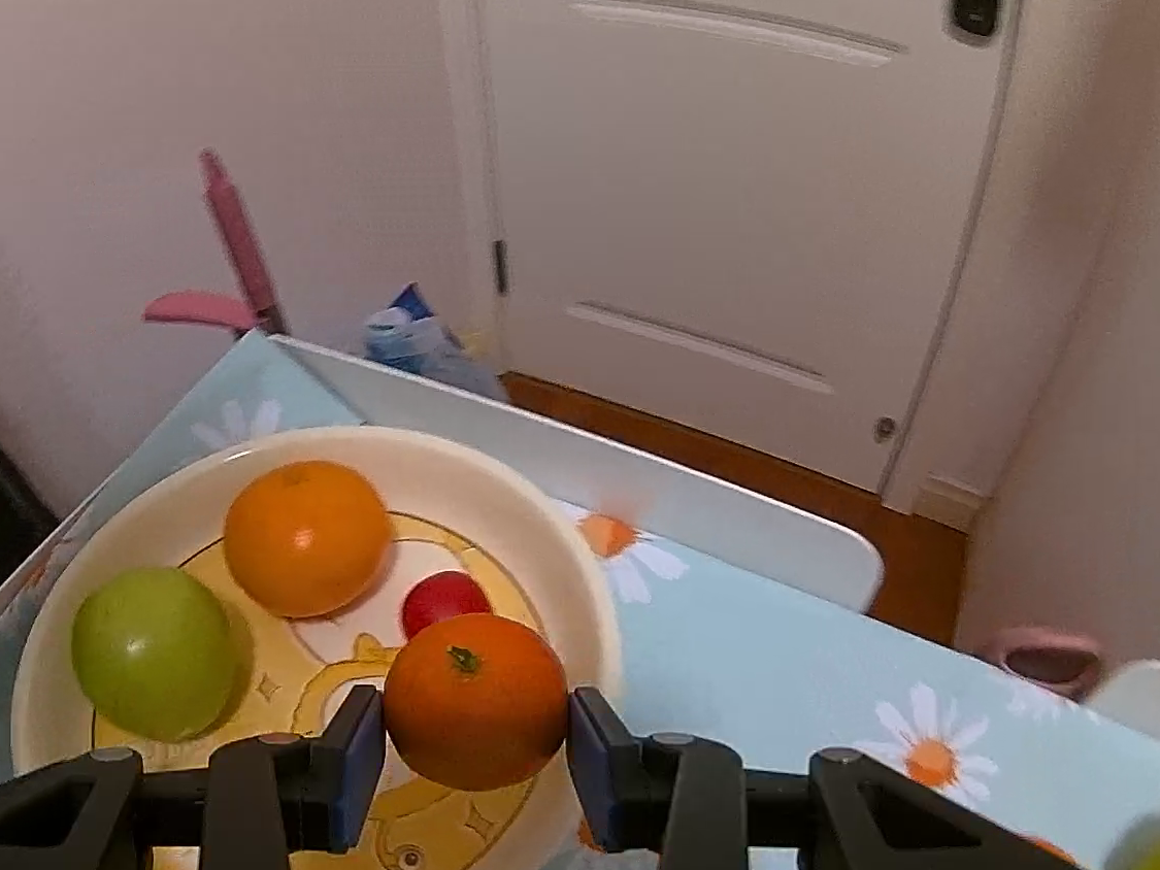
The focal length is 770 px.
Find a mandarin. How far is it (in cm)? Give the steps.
Position in the image: (473, 699)
Endpoints: (455, 616), (498, 788)
Size in pixels = sqrt((498 - 455)**2 + (788 - 616)**2) = 177 px
True size ~ 3.2 cm
Depth = focal length * true size / size in pixels = 770 * 3.2 / 177 = 13.9 cm
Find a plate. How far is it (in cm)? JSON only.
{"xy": [48, 639], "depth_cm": 24.2}
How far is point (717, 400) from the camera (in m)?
1.311
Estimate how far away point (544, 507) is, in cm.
26.0
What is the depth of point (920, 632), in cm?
107.3
